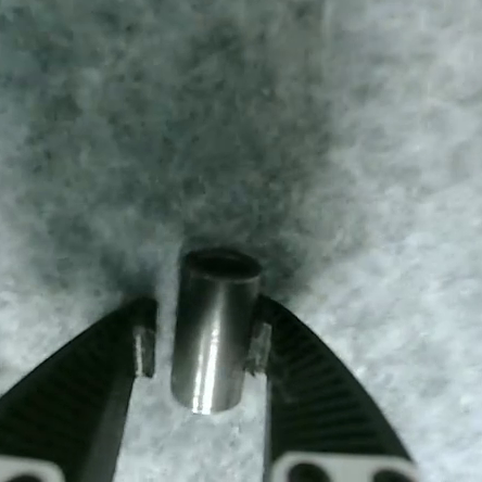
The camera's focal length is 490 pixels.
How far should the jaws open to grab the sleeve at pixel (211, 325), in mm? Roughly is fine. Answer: A grasp on the sleeve at pixel (211, 325) requires a jaw opening of about 17 millimetres.
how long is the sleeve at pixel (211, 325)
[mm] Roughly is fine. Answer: The object referred to as the sleeve at pixel (211, 325) is roughly 37 millimetres long.
